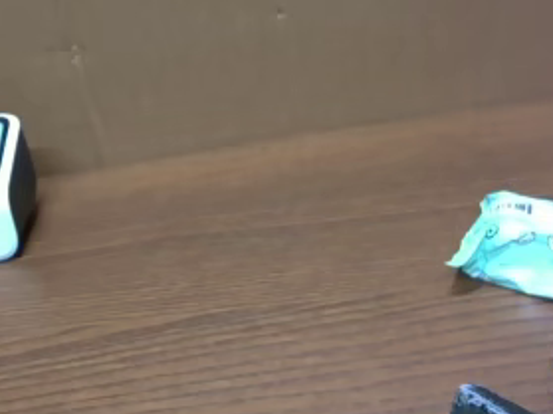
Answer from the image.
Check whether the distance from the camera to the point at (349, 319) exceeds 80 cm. no
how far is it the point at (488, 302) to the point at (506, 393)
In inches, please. approximately 2.7 in
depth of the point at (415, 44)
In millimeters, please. approximately 590 mm
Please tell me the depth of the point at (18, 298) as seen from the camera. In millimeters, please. approximately 449 mm
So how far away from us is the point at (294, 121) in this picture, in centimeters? approximately 62.0 cm
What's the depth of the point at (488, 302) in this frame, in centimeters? approximately 39.3 cm
